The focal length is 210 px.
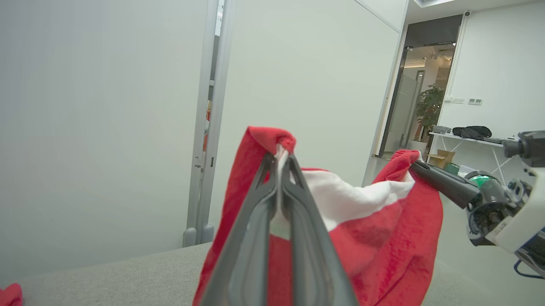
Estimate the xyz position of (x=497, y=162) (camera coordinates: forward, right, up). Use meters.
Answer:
(2.651, 3.001, -0.230)

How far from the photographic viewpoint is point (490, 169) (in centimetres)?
271.8

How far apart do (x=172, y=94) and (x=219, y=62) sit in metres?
0.181

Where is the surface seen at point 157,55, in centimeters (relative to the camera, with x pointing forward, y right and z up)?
(56.7, -32.3, 25.2)

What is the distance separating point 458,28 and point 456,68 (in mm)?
657

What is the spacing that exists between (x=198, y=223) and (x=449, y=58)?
4.801 m

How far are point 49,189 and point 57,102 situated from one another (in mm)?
223

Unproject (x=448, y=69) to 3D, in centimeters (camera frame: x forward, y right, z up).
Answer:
(355.1, 307.9, 134.5)

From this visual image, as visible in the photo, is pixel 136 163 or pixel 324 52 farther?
pixel 324 52

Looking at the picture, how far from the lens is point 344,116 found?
3.505ft

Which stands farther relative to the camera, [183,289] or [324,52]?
[324,52]

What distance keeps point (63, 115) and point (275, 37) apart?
674 millimetres

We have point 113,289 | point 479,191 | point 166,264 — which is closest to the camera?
point 479,191

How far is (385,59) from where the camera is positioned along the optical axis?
3.749ft

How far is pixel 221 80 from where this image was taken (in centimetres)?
68.0

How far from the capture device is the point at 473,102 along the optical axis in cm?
310.1

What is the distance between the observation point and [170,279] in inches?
14.27

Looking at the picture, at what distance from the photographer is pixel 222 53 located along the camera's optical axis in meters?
0.663

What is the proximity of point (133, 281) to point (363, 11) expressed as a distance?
1285 millimetres

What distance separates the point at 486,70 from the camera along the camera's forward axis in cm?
297.2

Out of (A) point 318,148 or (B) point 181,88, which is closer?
(B) point 181,88

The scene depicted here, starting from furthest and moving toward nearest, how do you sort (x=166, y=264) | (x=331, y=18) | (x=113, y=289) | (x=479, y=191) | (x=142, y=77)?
(x=331, y=18)
(x=142, y=77)
(x=166, y=264)
(x=113, y=289)
(x=479, y=191)

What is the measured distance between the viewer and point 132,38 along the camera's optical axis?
52.5 centimetres
